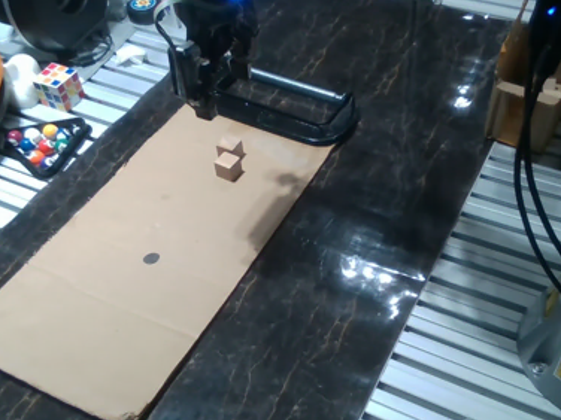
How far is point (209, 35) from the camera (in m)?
0.75
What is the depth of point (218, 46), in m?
0.76
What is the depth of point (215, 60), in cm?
76.7
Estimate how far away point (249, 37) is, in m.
0.84
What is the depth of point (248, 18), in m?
0.81
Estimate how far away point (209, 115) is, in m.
0.81
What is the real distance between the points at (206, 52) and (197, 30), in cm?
3.1
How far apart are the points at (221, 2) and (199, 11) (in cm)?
2.5
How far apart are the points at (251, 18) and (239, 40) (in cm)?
3.8
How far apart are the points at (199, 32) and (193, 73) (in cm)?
4.4
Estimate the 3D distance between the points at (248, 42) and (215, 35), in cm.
7.4
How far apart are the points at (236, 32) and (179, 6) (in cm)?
8.1
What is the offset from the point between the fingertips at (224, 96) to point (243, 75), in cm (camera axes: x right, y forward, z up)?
2.2, 2.1, 3.1
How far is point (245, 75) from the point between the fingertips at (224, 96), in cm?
4.3
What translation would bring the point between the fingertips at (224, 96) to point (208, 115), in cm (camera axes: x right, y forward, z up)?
-1.4, -3.7, -3.0
